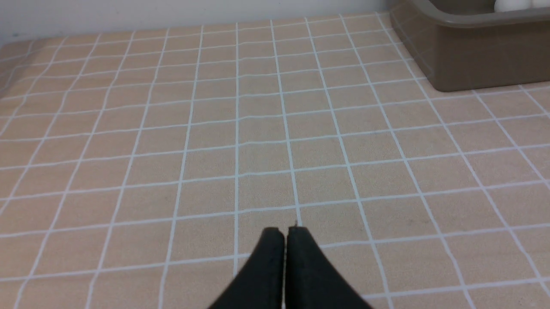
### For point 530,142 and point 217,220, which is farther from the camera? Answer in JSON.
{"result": "point 530,142"}

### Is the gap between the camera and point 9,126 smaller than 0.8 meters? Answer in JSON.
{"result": true}

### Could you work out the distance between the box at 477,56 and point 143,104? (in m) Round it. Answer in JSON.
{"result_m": 0.32}

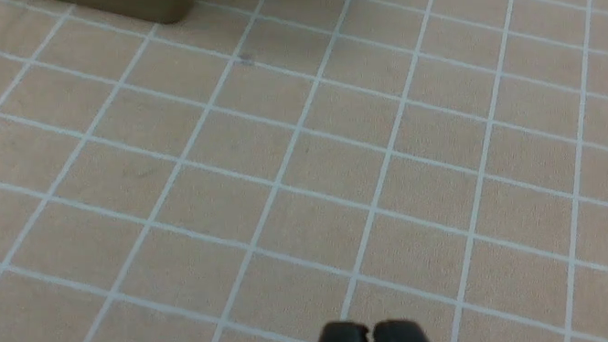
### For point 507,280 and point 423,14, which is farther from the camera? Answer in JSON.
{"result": "point 423,14"}

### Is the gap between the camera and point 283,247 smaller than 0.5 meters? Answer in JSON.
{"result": true}

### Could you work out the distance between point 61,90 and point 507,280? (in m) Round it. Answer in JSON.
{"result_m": 0.24}

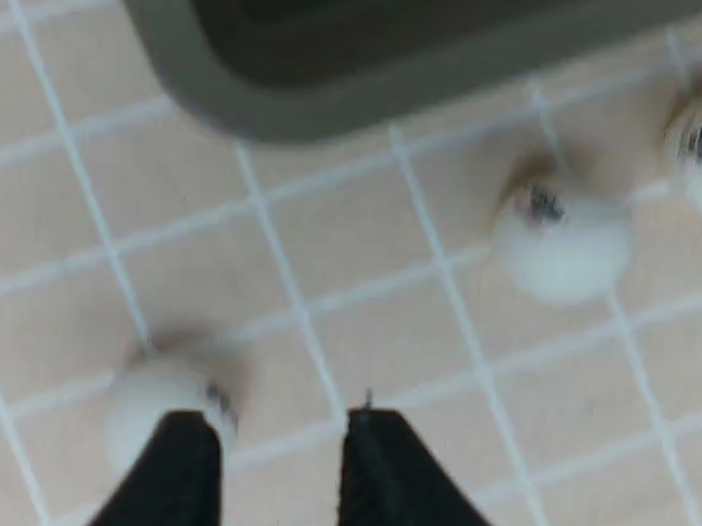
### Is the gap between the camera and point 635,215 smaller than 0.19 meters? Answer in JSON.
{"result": false}

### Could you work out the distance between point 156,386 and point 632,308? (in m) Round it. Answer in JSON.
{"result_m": 0.15}

